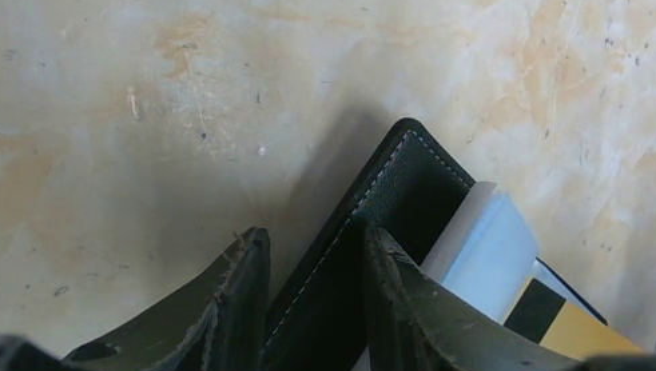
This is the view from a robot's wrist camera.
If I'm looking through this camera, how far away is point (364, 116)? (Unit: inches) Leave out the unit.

6.4

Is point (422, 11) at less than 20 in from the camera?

Yes.

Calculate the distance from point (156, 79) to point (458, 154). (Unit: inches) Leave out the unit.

3.9

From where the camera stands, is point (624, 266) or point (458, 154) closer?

point (458, 154)

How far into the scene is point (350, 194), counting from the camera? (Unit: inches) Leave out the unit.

6.2

